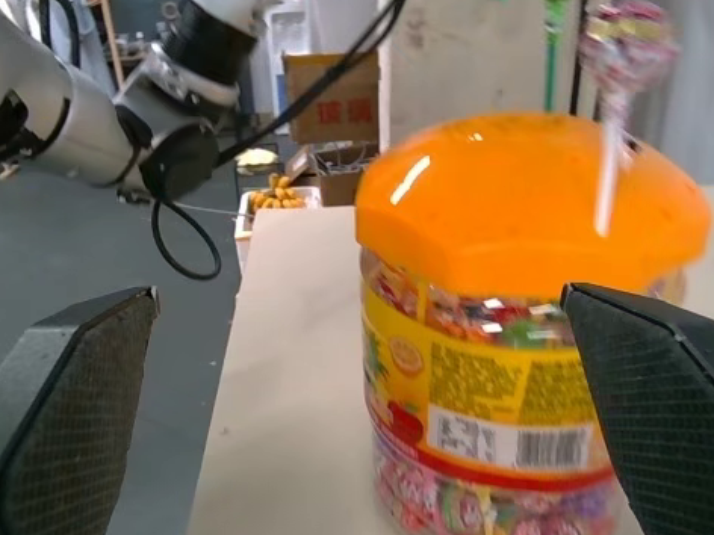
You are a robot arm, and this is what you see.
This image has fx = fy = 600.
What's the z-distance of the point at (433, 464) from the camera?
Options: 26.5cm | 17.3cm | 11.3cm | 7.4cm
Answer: 26.5cm
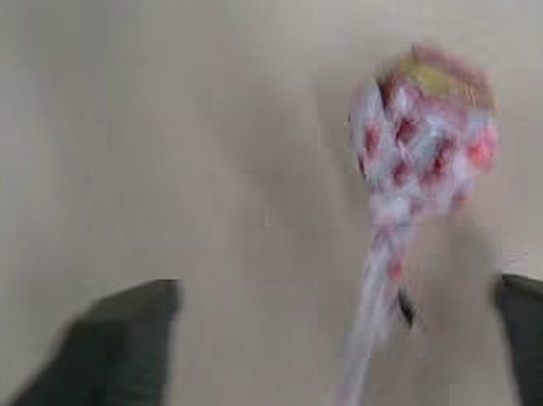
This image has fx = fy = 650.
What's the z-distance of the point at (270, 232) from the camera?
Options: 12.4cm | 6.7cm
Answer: 12.4cm
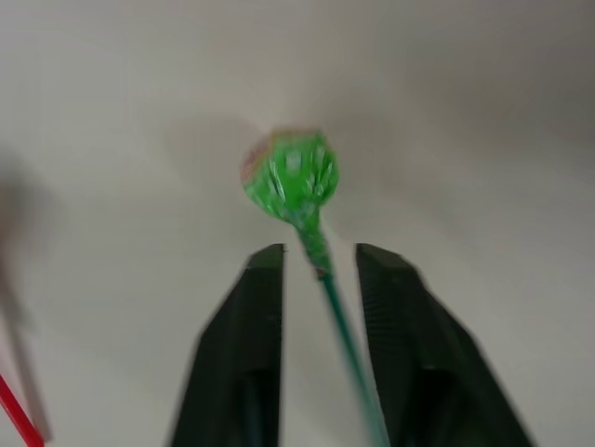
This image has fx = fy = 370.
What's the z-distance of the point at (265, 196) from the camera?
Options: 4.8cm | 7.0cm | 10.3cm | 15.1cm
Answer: 10.3cm
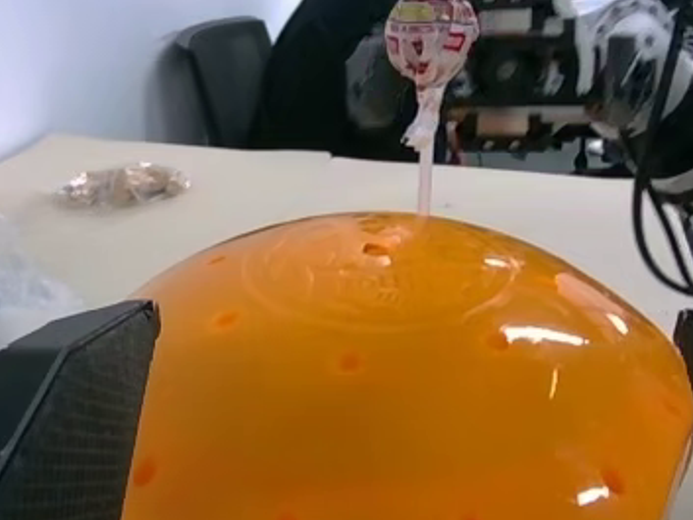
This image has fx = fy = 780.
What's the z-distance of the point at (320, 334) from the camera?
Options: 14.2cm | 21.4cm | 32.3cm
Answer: 14.2cm
